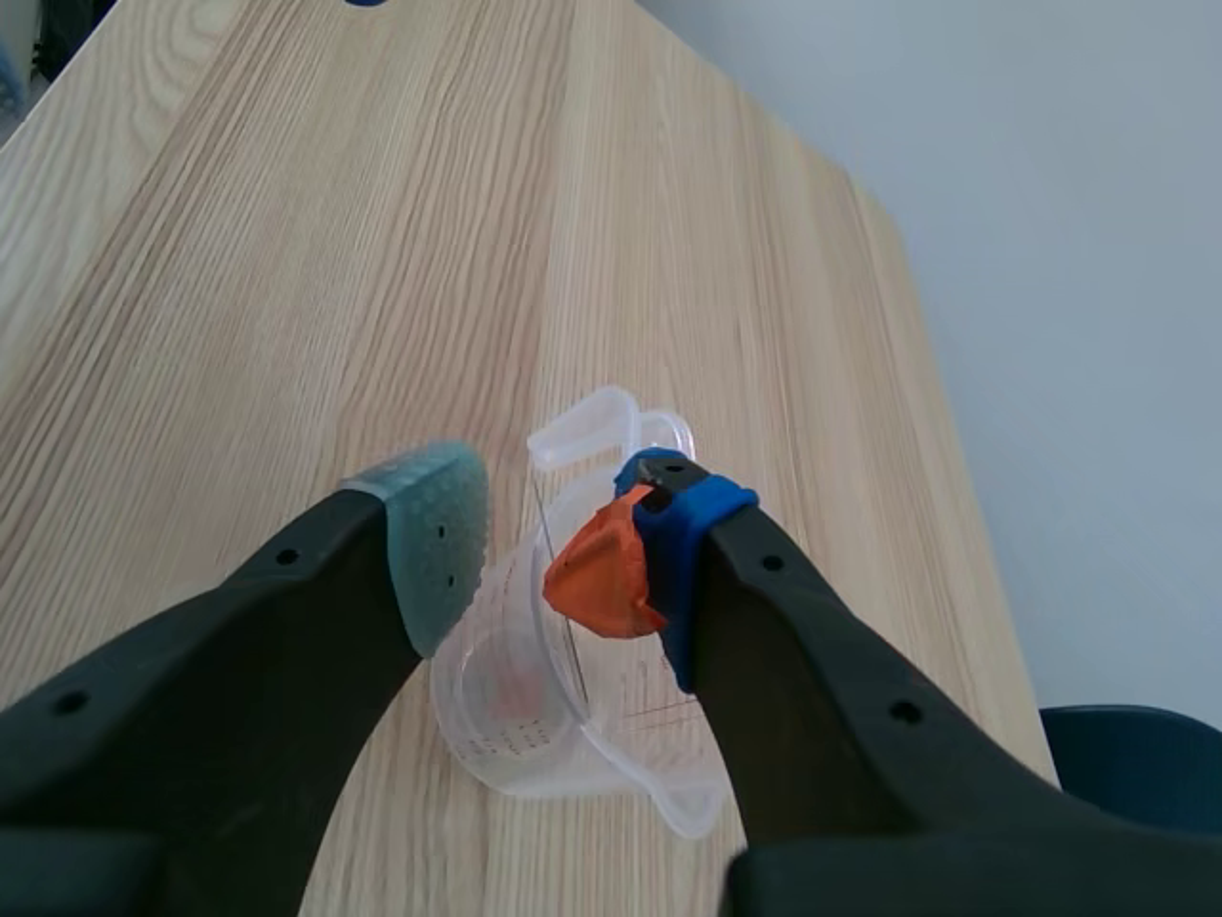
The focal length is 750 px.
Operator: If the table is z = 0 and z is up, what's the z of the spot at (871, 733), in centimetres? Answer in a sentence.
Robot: Its height is 20.2 cm.
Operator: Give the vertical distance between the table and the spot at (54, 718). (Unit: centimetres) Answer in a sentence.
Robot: Its height is 16.5 cm.
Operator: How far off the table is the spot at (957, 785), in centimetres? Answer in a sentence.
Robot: Its height is 20.8 cm.
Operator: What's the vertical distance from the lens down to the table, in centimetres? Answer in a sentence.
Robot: The camera is at 24.1 cm.
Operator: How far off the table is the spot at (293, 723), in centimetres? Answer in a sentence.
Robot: Its height is 15.1 cm.
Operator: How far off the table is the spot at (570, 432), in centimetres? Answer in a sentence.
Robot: It's 4.2 cm up.
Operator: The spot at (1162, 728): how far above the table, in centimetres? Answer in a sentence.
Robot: It's 3.5 cm up.
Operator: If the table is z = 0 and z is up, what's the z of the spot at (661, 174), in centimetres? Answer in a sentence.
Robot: Its height is 0.0 cm.
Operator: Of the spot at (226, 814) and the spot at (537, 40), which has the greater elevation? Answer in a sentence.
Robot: The spot at (226, 814) is higher.
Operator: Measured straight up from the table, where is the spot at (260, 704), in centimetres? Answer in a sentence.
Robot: Its height is 15.7 cm.
